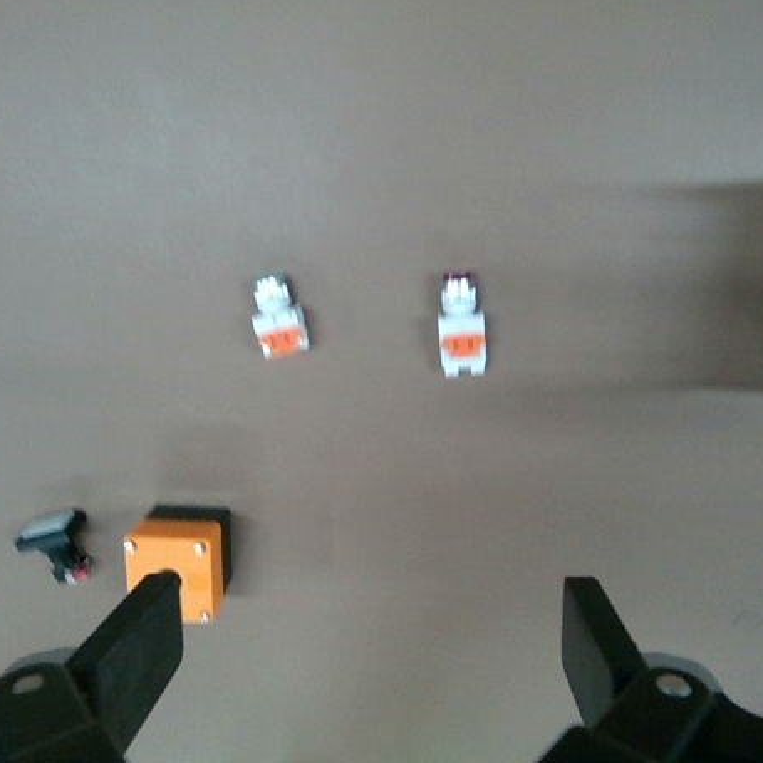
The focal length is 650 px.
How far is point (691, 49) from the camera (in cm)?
50.5
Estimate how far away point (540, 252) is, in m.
0.541
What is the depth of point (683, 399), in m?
0.570
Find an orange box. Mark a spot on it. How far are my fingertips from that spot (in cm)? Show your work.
Where the fingertips would meet: pixel (372, 613), depth ≈ 16.4 cm
Orange box: pixel (190, 549), depth ≈ 53.3 cm
Forward = object depth - fingertip depth = 53.3 - 16.4 = 36.9 cm
Right of the fingertips ≈ -17.3 cm
Down from the fingertips ≈ 8.7 cm
Straight-line distance = sqrt(forward^2 + right^2 + down^2) = sqrt(36.9^2 + (-17.3)^2 + 8.7^2) = 41.7 cm
